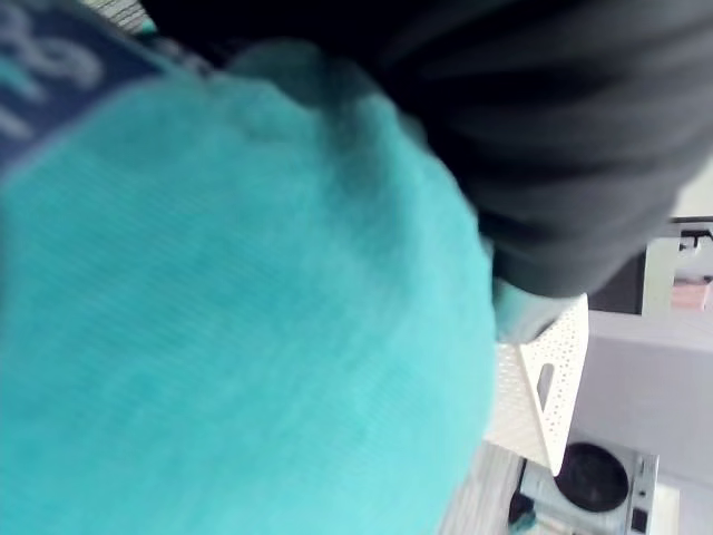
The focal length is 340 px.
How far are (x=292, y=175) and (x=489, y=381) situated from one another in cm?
6.5

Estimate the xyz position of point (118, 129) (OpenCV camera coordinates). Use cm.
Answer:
(-4.3, -2.6, 5.8)

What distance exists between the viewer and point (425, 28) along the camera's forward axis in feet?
0.197

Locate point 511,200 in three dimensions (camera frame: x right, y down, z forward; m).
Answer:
(0.029, -0.015, 0.067)

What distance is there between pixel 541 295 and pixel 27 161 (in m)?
0.105

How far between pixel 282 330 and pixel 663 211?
0.081 m

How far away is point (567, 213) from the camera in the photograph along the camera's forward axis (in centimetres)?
6.5

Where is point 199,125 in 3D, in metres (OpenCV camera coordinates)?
(-0.031, -0.029, 0.064)

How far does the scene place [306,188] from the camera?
6.6 centimetres

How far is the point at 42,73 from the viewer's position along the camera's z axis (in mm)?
54

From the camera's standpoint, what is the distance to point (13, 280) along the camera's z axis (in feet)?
0.154

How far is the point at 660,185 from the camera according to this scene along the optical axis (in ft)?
0.204

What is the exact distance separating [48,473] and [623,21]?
0.100 m

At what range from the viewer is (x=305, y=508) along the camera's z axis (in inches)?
2.31

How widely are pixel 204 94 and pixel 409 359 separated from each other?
0.214 feet

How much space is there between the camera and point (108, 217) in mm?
56

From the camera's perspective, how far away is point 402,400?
2.44 inches

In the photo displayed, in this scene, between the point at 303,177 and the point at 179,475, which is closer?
the point at 179,475
